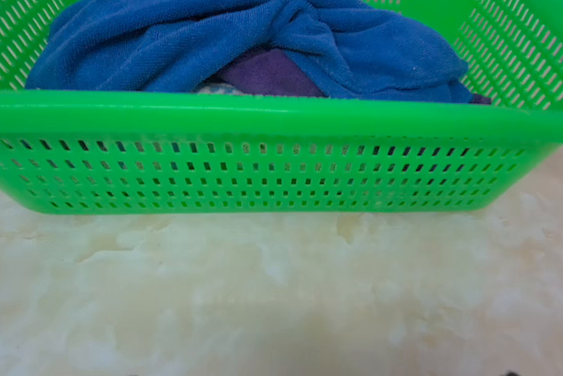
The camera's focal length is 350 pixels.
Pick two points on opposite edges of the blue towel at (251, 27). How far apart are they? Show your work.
Real size ~ 24.5 cm
Edge pixels: (54, 21), (438, 34)
Apparent size = sqrt((438 - 54)**2 + (34 - 21)**2) = 384 px
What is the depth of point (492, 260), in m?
0.212
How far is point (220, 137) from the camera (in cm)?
14.8
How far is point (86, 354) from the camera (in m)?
0.159
